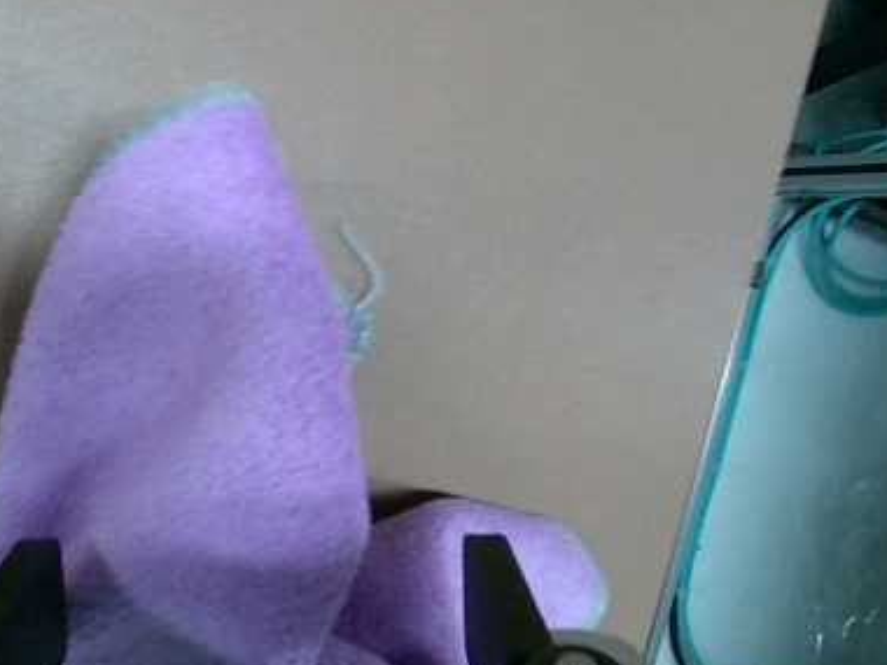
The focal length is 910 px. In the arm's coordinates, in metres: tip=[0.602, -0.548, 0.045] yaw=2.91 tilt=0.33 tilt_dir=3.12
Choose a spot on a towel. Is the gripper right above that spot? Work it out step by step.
Towel: pixel (199, 421)
Where the gripper would land: (266, 565)
Offset right in the picture ≈ -0.012 m
Offset up in the picture ≈ 0.027 m
Picture right, in the arm's axes = (cos(yaw), sin(yaw)) = (cos(2.91), sin(2.91)) = (-0.973, 0.230)
Picture up, in the arm's axes = (-sin(yaw), cos(yaw)) = (-0.230, -0.973)
Move = offset right · picture right + offset up · picture up = -0.012 · (-0.973, 0.230) + 0.027 · (-0.230, -0.973) = (0.005, -0.029) m
Target = tip + move = (0.602, -0.548) + (0.005, -0.029) = (0.607, -0.577) m
Distance to move = √(0.005² + (-0.029)²) = 0.029 m
Lined up (within 0.02 m)? 0.029 ≥ 0.02, so no
